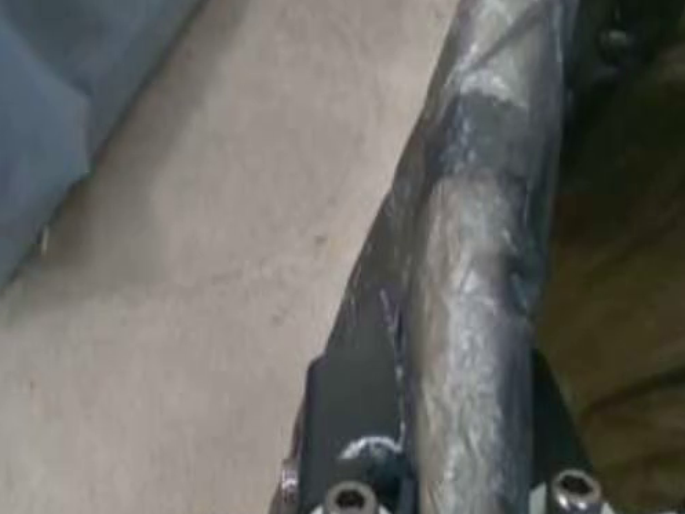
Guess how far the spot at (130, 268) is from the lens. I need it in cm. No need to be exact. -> approximately 66 cm
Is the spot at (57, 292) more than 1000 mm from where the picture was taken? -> no
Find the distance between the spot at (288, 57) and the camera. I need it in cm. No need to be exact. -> approximately 87 cm
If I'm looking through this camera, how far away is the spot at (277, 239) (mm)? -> approximately 690 mm
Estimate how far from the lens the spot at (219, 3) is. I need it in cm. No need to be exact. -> approximately 92 cm
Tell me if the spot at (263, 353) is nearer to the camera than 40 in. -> yes
